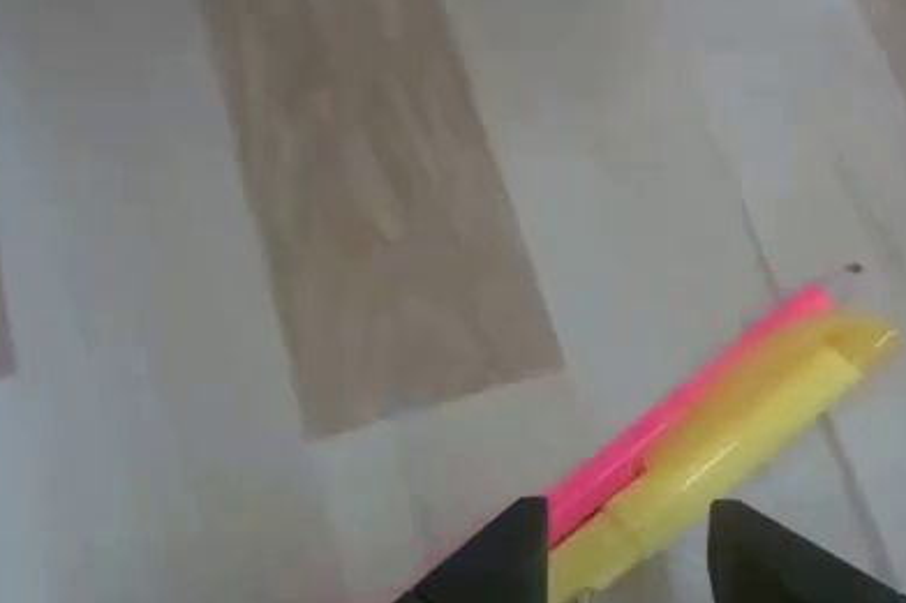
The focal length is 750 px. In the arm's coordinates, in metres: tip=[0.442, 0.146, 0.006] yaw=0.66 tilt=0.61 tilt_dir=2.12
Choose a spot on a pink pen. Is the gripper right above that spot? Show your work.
Pink pen: at (599, 477)
Going straight down, the gripper lands at: (614, 533)
Offset right in the image: about -0.003 m
Offset up in the image: about 0.010 m
Image right, in the arm's axes = (cos(yaw), sin(yaw)) = (cos(0.66), sin(0.66)) = (0.790, 0.613)
Image up, in the arm's axes = (-sin(yaw), cos(yaw)) = (-0.613, 0.790)
Move = offset right * image right + offset up * image up = -0.003 * (0.790, 0.613) + 0.010 * (-0.613, 0.790) = (-0.009, 0.006) m
New position = tip + move = (0.442, 0.146) + (-0.009, 0.006) = (0.433, 0.152) m
Distance to move = sqrt((-0.009)^2 + 0.006^2) = 0.011 m
Lined up (within 0.02 m)? 0.011 < 0.02, so yes
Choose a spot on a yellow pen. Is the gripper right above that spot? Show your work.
Yellow pen: at (784, 384)
Going straight down, the gripper lands at: (614, 533)
Offset right in the image: about 0.030 m
Offset up in the image: about 0.026 m
Image right, in the arm's axes = (cos(yaw), sin(yaw)) = (cos(0.66), sin(0.66)) = (0.790, 0.613)
Image up, in the arm's axes = (-sin(yaw), cos(yaw)) = (-0.613, 0.790)
Move = offset right * image right + offset up * image up = 0.030 * (0.790, 0.613) + 0.026 * (-0.613, 0.790) = (0.008, 0.039) m
New position = tip + move = (0.442, 0.146) + (0.008, 0.039) = (0.450, 0.185) m
Distance to move = sqrt(0.008^2 + 0.039^2) = 0.040 m
Lined up (within 0.02 m)? 0.040 >= 0.02, so no
